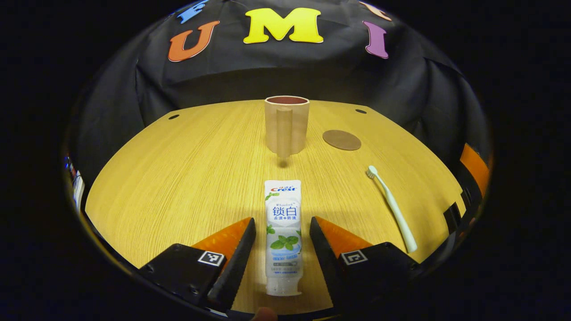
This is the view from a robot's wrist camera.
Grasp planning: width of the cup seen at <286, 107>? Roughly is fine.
Something like 7 cm.
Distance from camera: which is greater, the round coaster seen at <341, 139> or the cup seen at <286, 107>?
The round coaster, by depth.
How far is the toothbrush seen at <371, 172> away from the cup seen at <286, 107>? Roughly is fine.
Looks like 17 cm.
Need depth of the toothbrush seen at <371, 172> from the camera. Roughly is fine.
That's 20 cm.
